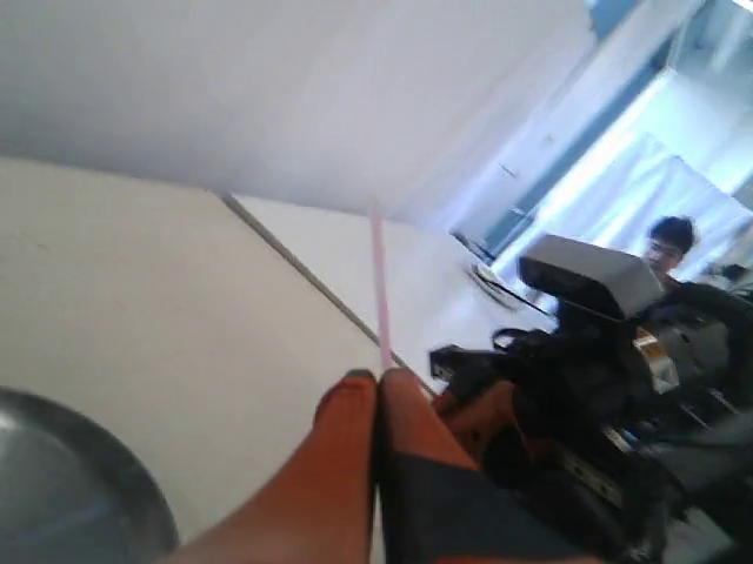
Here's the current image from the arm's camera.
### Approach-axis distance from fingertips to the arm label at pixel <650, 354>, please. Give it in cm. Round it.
Still 18 cm.

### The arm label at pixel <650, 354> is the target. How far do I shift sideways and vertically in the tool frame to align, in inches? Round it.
Move the gripper 6 in to the right and 4 in down.

